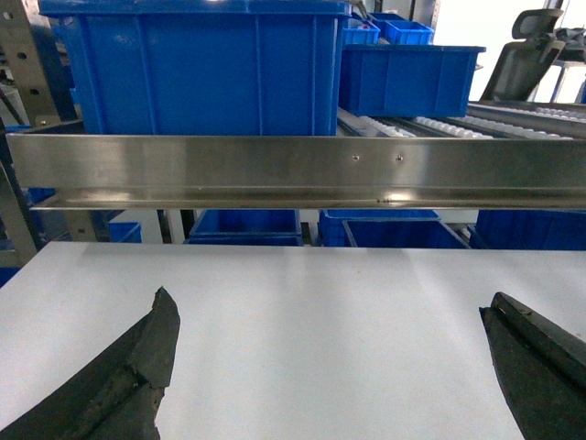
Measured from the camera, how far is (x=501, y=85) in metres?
2.048

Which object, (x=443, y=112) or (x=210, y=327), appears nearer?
(x=210, y=327)

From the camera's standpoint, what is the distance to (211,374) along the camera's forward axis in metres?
0.384

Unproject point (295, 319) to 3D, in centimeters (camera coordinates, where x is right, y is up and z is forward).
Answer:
(-0.9, -11.1, 45.4)

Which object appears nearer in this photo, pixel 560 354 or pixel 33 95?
pixel 560 354

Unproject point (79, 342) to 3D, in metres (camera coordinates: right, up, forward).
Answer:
(-0.254, -0.130, 0.419)

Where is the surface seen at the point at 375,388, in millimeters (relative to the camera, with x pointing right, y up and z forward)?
(73, -161, 373)

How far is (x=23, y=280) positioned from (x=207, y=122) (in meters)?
0.340

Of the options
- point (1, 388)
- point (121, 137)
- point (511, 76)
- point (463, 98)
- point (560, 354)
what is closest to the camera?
point (560, 354)

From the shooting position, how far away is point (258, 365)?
39.5cm

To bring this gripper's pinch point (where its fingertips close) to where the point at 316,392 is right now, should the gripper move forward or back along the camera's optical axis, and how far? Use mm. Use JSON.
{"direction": "forward", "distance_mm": 267}

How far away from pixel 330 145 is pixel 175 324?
1.313 feet

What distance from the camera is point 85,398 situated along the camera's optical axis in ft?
0.233

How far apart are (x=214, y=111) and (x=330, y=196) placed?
190 mm

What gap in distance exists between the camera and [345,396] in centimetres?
36.5

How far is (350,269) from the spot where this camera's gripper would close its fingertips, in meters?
0.448

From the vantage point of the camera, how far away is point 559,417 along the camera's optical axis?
2.83 inches

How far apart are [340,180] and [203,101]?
202 mm

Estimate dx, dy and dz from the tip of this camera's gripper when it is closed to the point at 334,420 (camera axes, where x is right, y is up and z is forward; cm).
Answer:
(2.1, -15.6, 24.3)

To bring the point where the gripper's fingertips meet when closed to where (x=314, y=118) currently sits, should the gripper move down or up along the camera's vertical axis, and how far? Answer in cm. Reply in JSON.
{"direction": "up", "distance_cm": 16.4}

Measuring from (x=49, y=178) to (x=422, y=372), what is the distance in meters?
0.526

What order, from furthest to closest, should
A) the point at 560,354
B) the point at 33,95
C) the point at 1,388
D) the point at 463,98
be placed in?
the point at 463,98 > the point at 33,95 > the point at 1,388 > the point at 560,354

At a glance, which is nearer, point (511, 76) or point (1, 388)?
point (1, 388)

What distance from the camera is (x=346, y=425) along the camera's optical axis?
33.8 centimetres

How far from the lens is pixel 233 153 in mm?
474

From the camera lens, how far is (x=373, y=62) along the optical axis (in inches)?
35.79

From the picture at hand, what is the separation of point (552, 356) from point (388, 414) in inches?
12.29
